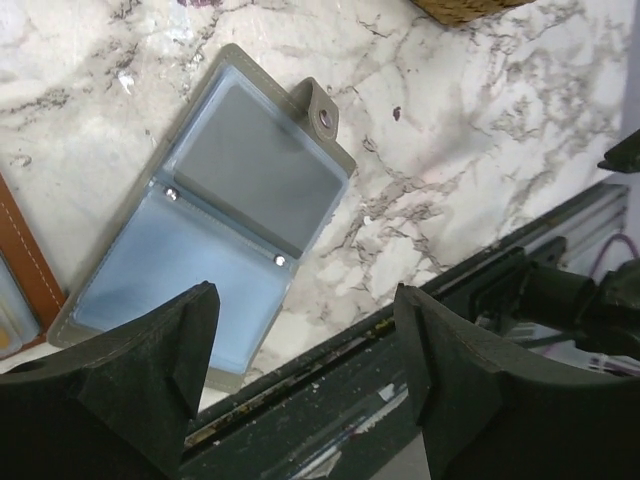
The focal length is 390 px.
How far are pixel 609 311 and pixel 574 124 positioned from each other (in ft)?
0.751

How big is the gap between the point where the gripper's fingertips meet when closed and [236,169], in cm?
8.0

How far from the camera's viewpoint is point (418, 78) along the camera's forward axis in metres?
0.276

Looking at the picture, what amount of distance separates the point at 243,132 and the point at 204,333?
0.103 m

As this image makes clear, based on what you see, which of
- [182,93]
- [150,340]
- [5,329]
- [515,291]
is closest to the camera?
[150,340]

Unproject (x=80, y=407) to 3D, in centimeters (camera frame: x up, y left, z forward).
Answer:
(-2.8, 4.2, 6.7)

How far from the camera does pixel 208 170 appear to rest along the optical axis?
0.185m

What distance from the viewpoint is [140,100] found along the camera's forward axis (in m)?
0.172

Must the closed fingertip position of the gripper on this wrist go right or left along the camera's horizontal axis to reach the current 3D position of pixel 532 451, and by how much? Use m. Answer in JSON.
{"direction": "right", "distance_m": 0.038}

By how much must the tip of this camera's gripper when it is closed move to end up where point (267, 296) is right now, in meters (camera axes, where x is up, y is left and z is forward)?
(-0.011, 0.025, 0.074)

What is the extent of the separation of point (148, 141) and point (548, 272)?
1.319 feet

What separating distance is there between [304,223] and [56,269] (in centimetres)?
12.1

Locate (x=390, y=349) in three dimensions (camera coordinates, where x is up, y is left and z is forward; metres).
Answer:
(-0.086, -0.055, 0.323)

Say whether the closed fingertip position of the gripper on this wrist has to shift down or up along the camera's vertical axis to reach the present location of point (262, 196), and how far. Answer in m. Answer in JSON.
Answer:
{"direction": "up", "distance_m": 0.044}

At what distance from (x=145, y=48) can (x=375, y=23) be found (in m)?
0.142

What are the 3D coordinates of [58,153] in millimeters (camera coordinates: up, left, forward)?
(37, 108, 157)

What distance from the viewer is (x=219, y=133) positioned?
184 millimetres

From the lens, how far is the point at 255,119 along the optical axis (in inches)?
7.61

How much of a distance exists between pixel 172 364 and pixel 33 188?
0.104 metres

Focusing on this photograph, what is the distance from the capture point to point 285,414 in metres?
0.265

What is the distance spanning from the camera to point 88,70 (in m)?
0.158

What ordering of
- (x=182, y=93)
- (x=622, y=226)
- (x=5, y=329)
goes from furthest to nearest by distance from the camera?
(x=622, y=226)
(x=182, y=93)
(x=5, y=329)

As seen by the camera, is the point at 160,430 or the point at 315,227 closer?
the point at 160,430

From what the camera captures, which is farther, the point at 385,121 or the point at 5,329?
the point at 385,121

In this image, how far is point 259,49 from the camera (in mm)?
200

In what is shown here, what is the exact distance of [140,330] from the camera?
97mm

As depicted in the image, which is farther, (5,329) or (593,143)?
(593,143)
